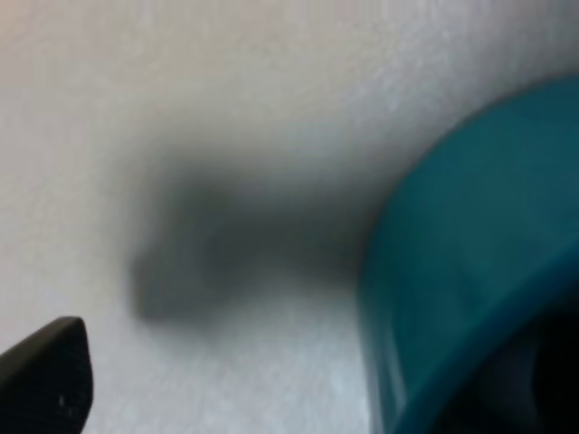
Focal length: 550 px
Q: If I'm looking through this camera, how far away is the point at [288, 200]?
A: 0.137 m
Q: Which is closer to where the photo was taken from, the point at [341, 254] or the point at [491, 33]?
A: the point at [491, 33]
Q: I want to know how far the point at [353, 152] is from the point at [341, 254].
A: 0.027 m
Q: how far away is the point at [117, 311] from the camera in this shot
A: 0.151 m
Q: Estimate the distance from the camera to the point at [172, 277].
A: 0.147 m
